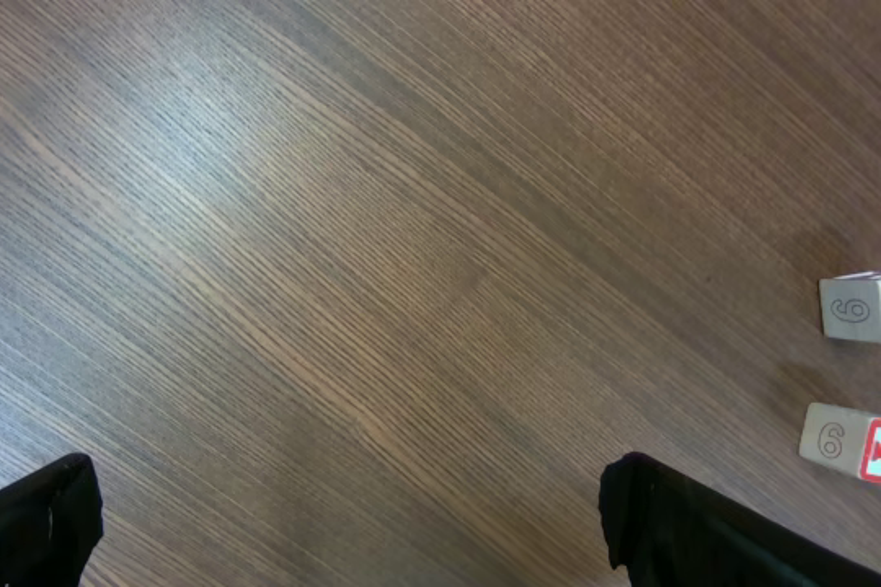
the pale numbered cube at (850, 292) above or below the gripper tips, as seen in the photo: Above.
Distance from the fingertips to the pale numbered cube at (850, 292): 28.9 cm.
